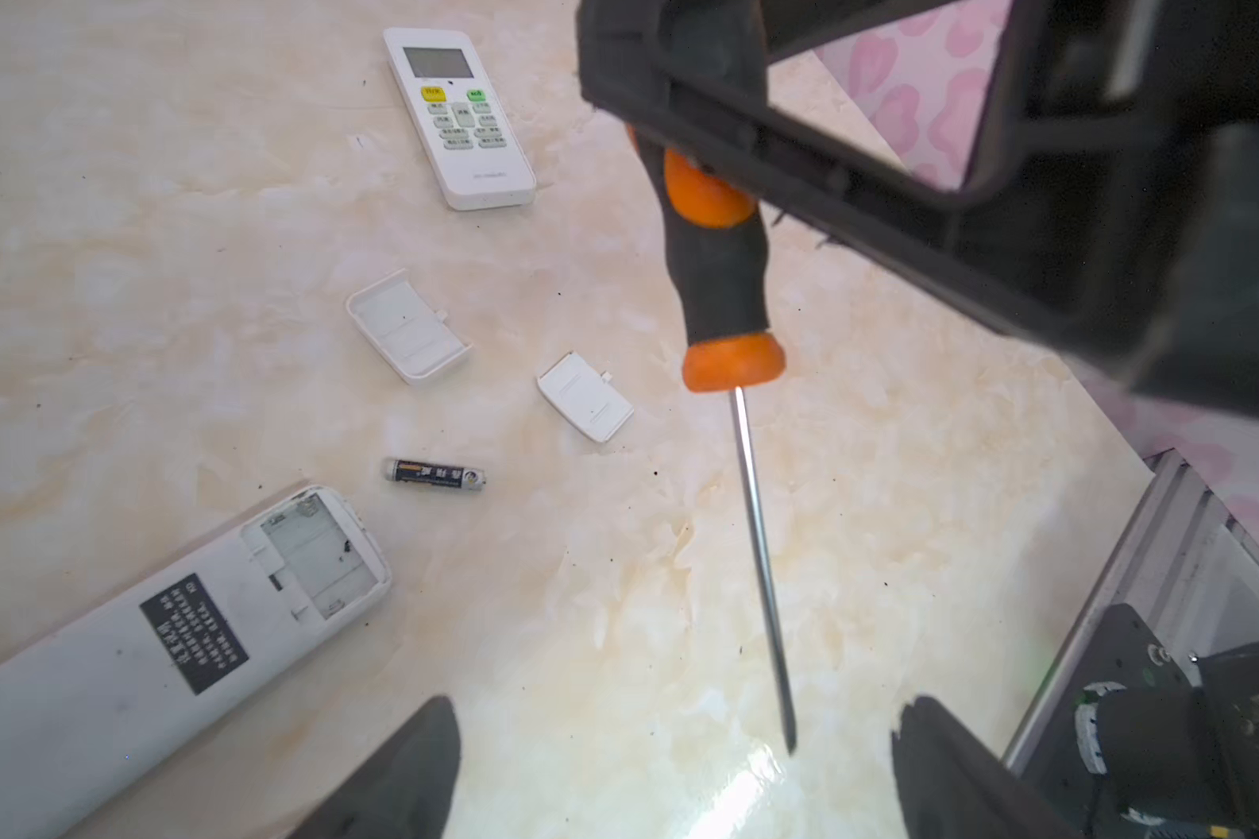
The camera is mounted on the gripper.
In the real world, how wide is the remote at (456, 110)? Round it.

6 cm

